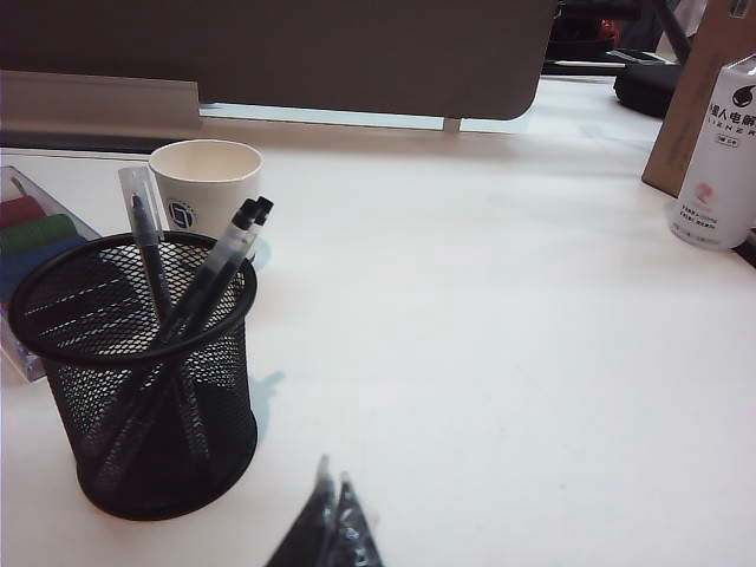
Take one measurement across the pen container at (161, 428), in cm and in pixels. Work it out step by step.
Physical size ≈ 12.3 cm
Edge pixels: (132, 239), (134, 519)
Size in pixels = √((134 - 132)² + (519 - 239)²) = 280 px
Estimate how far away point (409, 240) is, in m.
0.468
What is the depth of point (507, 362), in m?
0.345
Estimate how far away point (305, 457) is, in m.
0.271
